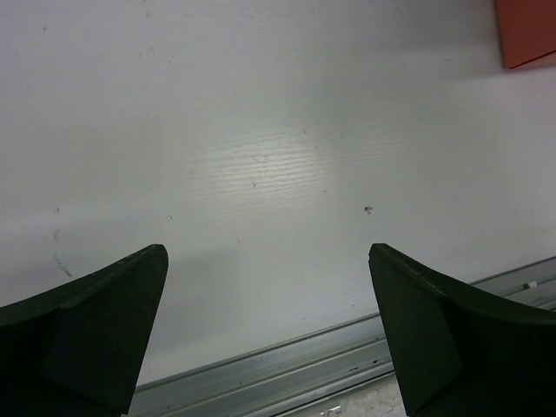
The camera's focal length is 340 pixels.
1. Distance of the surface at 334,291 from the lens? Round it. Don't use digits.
thirty-six centimetres
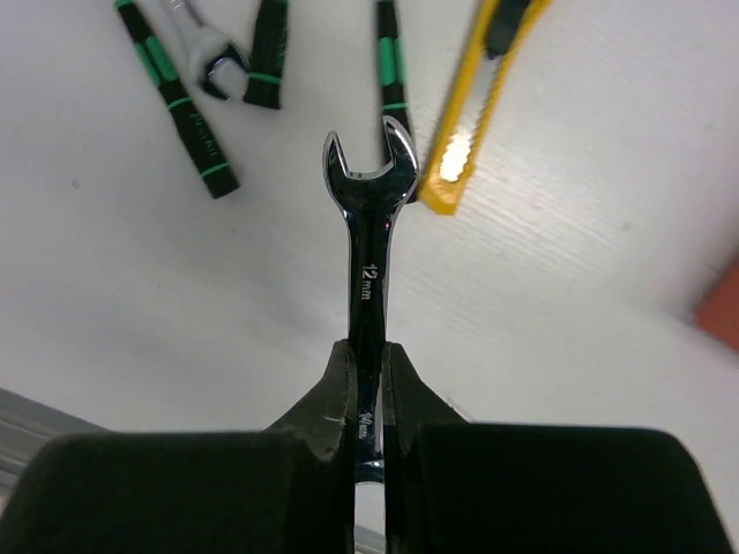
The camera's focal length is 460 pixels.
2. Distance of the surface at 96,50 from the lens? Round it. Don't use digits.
twenty-two centimetres
